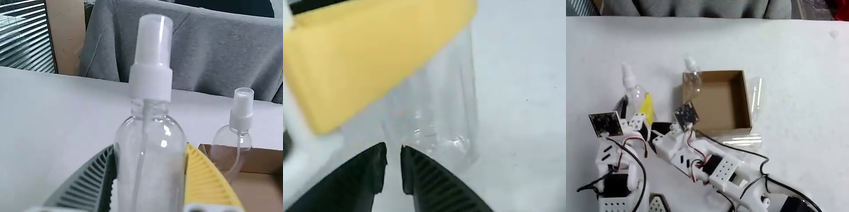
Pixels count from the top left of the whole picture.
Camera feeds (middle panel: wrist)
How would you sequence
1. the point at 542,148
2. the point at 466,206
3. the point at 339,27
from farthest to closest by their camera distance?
the point at 542,148
the point at 466,206
the point at 339,27

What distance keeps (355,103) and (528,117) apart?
0.629 ft

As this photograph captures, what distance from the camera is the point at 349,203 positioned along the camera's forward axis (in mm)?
95

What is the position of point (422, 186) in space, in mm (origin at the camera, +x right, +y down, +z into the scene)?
(-1, 28, 107)

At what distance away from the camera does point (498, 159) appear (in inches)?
8.98

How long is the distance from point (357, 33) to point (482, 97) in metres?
0.208

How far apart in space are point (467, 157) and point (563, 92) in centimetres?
9.1

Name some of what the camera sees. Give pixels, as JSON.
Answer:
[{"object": "bottle", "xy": [437, 75]}]

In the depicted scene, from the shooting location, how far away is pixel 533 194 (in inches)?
8.06

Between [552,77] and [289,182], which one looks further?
[552,77]

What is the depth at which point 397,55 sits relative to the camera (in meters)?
0.082

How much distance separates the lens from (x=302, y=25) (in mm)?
67

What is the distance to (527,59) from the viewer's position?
0.283m

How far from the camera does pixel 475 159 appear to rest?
23.3 centimetres

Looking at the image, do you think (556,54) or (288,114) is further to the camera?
(556,54)

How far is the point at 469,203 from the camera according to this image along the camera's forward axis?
0.095 meters

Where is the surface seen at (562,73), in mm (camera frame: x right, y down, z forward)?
(112, -26, 261)

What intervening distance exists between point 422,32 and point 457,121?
0.182m
